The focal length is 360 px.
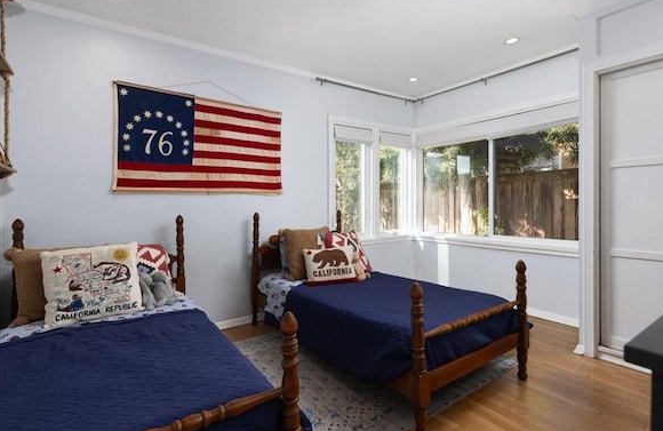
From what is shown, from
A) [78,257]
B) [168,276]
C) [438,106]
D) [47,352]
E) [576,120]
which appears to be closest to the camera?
[47,352]

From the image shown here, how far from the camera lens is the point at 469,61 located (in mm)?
3506

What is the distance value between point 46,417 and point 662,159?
352 centimetres

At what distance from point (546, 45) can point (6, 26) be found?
418 centimetres

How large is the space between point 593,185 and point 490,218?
1423 mm

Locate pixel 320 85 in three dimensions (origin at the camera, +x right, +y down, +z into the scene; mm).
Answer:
(-117, -1416, 3924)

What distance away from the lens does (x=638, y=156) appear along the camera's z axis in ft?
8.22

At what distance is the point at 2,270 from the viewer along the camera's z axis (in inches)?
95.6

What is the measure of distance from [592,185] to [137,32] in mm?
3726

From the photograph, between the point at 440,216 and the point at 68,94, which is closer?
the point at 68,94

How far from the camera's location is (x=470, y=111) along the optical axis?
405 cm

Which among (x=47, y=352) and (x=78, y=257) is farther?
(x=78, y=257)

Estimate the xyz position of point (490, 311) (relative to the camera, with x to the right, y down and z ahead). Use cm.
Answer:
(99, 60, 219)

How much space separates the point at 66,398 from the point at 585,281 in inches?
126

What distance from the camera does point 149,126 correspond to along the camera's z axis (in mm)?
2967

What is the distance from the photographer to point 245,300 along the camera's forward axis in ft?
11.5

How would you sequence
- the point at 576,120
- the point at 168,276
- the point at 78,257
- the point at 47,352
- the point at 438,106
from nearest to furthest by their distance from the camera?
the point at 47,352
the point at 78,257
the point at 168,276
the point at 576,120
the point at 438,106

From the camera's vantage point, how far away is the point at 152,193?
118 inches

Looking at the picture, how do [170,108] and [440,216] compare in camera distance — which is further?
[440,216]

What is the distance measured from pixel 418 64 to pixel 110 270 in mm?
3211

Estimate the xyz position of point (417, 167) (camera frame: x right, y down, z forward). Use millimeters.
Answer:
(1155, -639, 4774)

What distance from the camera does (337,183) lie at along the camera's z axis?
13.7 ft

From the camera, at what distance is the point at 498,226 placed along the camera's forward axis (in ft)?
13.1
